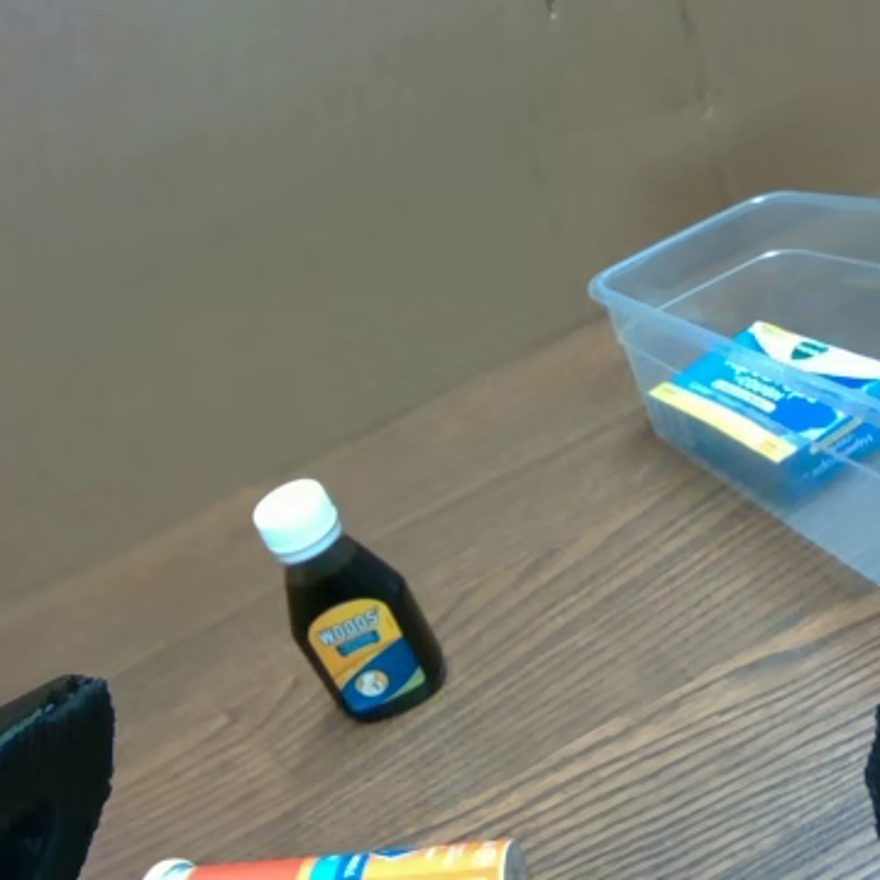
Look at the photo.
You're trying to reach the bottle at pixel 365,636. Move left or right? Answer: Easy: left.
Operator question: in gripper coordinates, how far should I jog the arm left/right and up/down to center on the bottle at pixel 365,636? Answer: It's 51 millimetres to the left and 143 millimetres down in the gripper's frame.
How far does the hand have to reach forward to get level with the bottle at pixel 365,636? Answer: Still 187 millimetres.
